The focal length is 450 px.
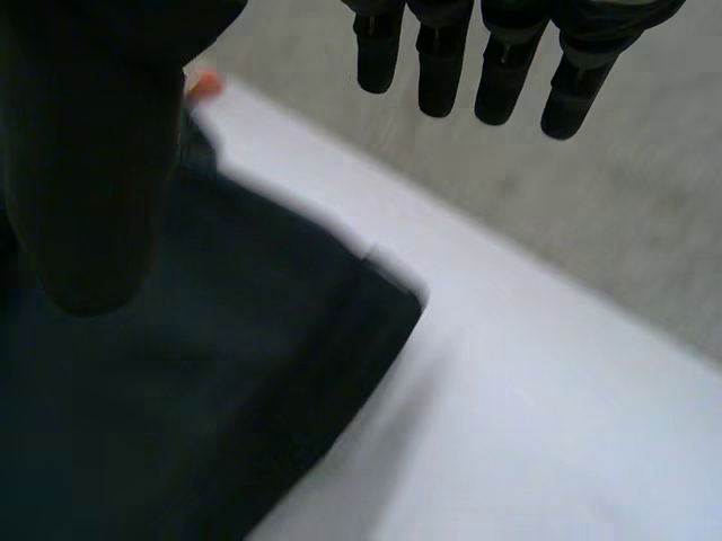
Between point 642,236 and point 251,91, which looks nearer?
point 642,236

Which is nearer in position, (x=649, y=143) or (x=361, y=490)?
(x=361, y=490)

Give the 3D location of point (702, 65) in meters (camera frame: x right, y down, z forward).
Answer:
(0.393, -0.229, 0.502)

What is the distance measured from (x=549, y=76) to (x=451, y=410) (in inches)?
18.42

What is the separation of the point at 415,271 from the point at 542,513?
0.254 meters

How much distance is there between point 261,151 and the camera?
0.580 metres

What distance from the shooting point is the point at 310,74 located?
0.732m

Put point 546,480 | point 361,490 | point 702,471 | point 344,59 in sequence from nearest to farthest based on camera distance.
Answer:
point 361,490 < point 546,480 < point 702,471 < point 344,59

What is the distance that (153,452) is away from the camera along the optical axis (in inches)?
8.85

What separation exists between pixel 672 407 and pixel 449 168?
1.359 feet

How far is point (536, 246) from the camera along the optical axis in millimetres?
657

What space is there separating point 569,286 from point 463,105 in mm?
300

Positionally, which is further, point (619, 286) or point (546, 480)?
point (619, 286)

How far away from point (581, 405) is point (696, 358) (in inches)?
12.85

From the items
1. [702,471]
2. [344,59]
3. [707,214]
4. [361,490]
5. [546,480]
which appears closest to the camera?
[361,490]

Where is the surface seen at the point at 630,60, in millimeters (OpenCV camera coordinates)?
(329, -249, 530)

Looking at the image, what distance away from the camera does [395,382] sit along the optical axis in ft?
1.088

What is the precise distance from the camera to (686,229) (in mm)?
561

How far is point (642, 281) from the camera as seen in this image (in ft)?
1.986

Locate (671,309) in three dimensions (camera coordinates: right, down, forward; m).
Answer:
(0.428, 0.058, 0.599)

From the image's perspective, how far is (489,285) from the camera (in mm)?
523

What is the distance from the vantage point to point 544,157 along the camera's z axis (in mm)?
611

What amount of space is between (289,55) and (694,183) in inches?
24.25
